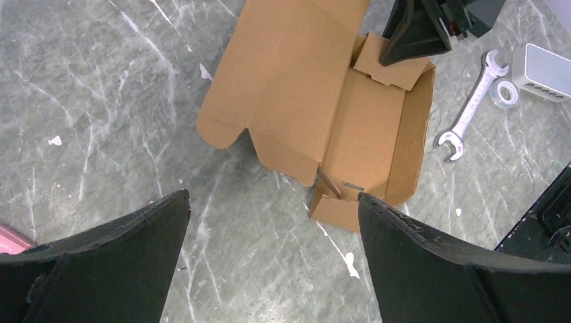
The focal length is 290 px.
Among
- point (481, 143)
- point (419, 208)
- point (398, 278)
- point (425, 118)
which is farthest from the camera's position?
point (481, 143)

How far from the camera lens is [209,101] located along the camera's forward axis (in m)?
0.273

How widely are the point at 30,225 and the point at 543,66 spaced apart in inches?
28.55

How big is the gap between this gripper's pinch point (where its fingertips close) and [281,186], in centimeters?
20.4

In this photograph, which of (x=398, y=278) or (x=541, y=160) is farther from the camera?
(x=541, y=160)

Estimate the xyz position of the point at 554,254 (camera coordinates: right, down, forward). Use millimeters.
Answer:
(392, 133, 418)

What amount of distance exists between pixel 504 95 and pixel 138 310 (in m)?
0.564

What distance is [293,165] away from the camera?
0.950 ft

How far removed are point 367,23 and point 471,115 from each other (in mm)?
208

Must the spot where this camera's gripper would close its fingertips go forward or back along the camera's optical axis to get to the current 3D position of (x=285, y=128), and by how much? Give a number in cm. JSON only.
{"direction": "forward", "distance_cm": 14.5}

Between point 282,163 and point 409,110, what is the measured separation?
21.3cm

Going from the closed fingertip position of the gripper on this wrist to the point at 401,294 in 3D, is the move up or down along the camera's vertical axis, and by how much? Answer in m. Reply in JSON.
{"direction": "down", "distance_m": 0.025}

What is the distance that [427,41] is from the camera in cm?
32.7

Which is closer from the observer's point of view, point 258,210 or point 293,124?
point 293,124

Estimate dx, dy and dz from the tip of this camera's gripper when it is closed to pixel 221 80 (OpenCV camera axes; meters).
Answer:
(-0.055, -0.098, 0.132)

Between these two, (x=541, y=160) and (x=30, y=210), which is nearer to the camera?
(x=30, y=210)

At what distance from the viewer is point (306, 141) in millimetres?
301

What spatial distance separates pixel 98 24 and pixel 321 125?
0.291 metres

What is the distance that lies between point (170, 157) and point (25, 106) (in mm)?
158

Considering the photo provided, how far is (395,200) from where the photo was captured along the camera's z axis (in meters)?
0.356

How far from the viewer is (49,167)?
0.991 ft

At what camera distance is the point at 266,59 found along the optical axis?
29.8cm

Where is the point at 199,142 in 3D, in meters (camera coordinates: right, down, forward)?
(-0.100, -0.025, 0.341)

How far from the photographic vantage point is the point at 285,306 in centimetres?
32.7

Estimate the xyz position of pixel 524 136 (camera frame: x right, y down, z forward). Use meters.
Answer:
(0.380, -0.043, 0.454)

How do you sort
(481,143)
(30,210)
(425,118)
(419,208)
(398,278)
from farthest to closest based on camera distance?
(481,143), (419,208), (425,118), (30,210), (398,278)

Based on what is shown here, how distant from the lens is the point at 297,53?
0.314 m
